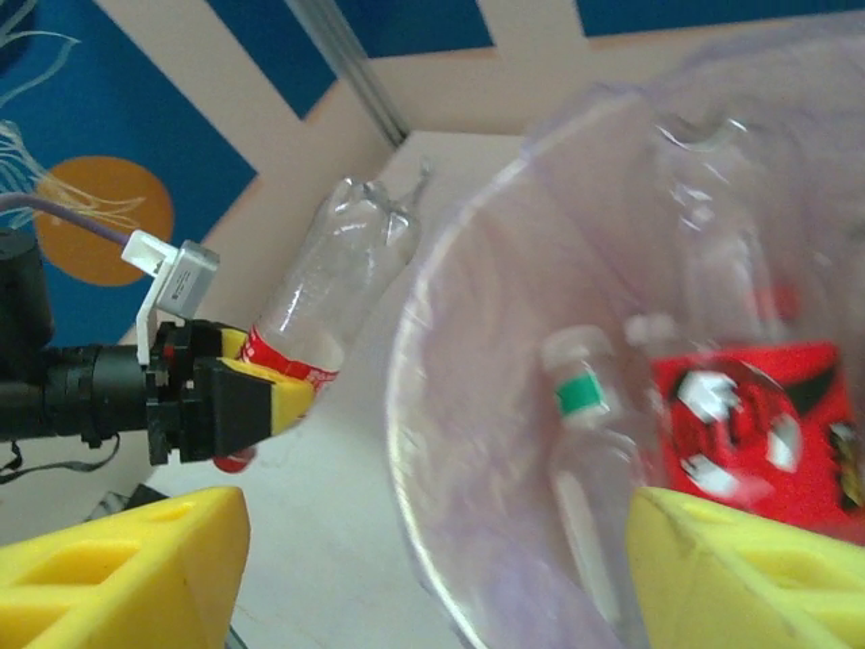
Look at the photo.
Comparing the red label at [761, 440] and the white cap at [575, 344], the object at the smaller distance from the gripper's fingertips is the red label.
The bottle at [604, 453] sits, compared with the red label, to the left in the photo.
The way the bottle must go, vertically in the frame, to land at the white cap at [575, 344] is up.
